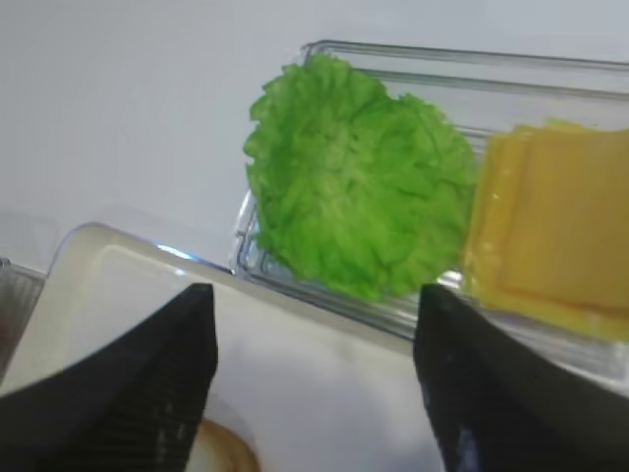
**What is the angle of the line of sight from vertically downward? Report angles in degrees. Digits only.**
26

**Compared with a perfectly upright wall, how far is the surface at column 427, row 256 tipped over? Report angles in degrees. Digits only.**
79

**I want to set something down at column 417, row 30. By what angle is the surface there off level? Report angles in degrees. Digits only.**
0

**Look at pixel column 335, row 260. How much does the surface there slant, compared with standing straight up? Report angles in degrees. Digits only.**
48

